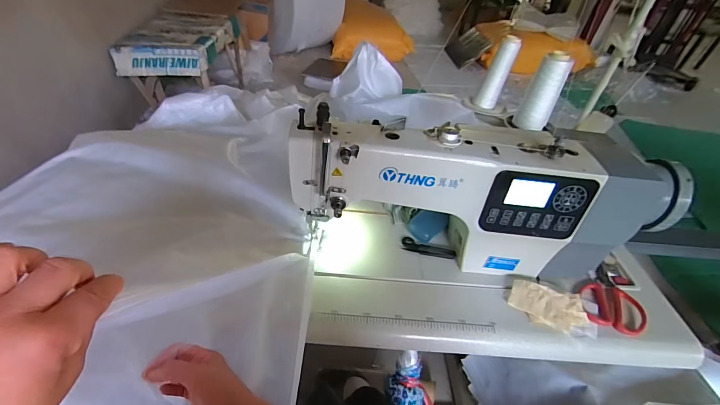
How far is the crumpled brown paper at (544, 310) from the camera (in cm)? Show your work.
Endpoints: (507, 296), (591, 324)
Actual span: about 14.9 cm
Span in pixels = sqrt((591 - 507)^2 + (324 - 296)^2) = 89 px
Focal length: about 350 px
Depth = focal length * actual span / span in pixels = 350 * 14.9 / 89 = 58.6 cm
